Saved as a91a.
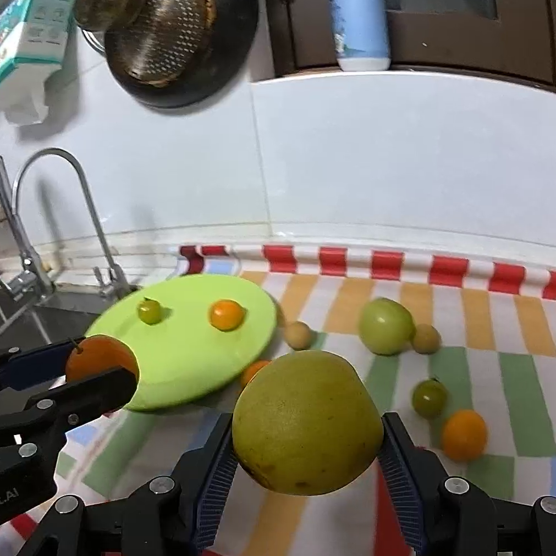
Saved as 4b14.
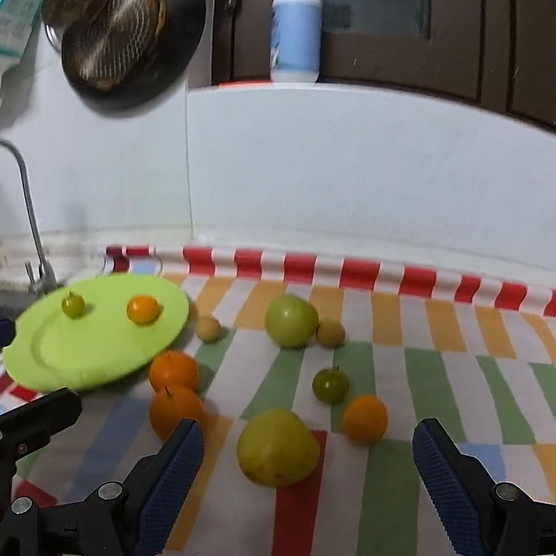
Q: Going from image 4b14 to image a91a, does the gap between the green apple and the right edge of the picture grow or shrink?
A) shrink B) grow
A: A
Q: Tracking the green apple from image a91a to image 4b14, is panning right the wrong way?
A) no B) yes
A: B
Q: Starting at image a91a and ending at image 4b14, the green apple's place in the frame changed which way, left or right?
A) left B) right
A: A
